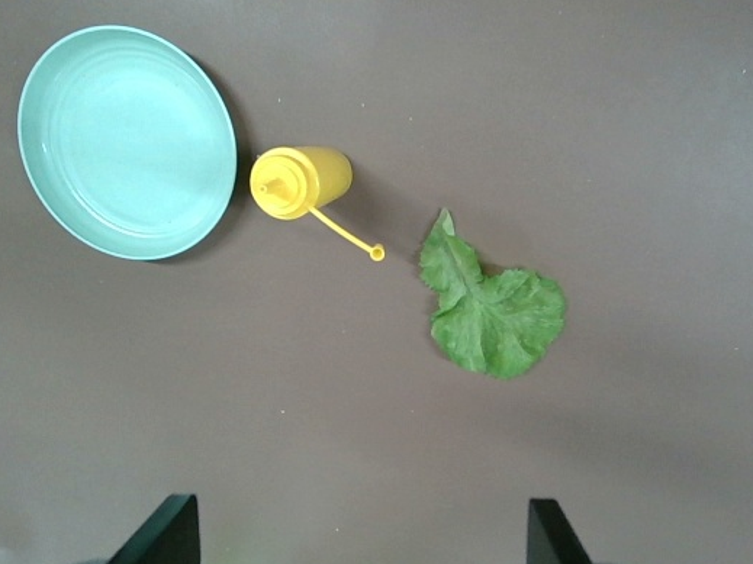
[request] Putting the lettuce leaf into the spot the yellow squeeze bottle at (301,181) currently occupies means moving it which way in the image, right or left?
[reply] left
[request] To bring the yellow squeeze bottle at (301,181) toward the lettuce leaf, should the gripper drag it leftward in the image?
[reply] no
